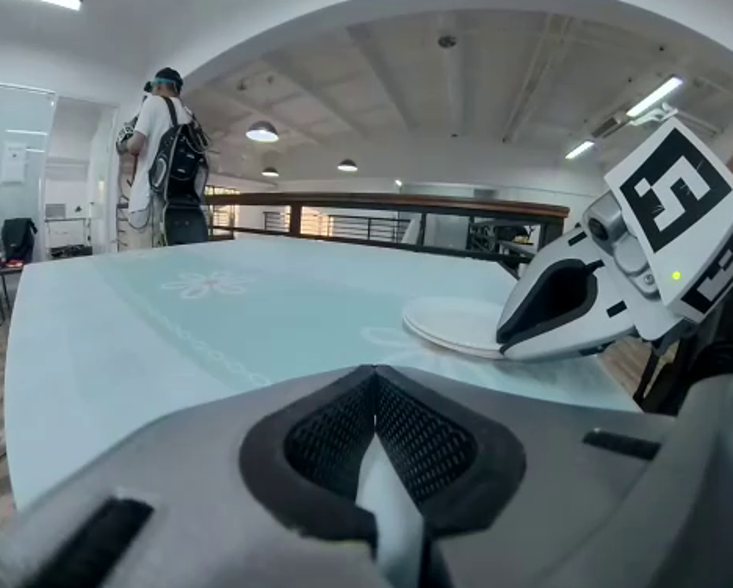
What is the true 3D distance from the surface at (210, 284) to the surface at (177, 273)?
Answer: 0.11 m
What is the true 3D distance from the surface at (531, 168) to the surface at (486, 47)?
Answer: 3.85 m
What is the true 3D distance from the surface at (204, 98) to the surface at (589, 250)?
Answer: 6.09 m
